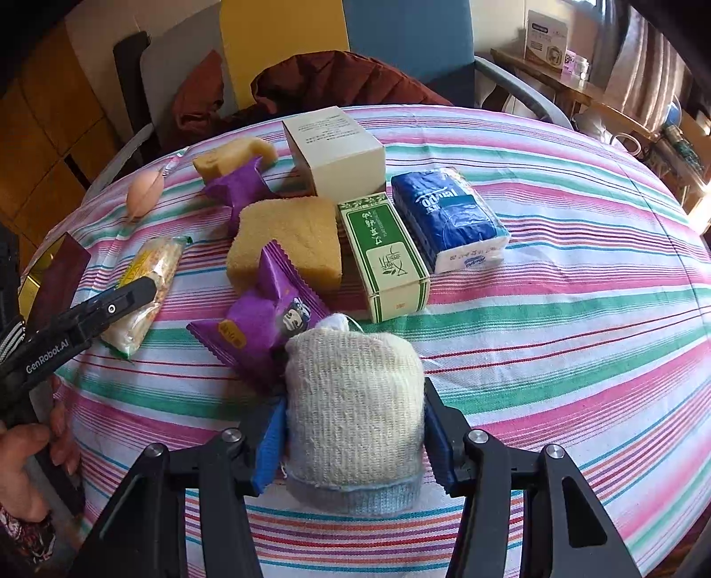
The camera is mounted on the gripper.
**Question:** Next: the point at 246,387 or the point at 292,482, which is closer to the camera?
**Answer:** the point at 292,482

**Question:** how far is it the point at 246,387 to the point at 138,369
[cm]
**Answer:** around 9 cm

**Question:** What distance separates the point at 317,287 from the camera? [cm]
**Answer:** around 14 cm

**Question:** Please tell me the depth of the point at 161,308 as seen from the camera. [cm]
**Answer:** around 16 cm

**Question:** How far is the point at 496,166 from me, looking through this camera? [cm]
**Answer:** around 21 cm

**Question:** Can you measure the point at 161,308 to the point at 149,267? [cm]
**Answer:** around 3 cm

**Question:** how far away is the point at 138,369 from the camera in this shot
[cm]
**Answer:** around 14 cm

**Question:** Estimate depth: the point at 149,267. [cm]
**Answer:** around 15 cm

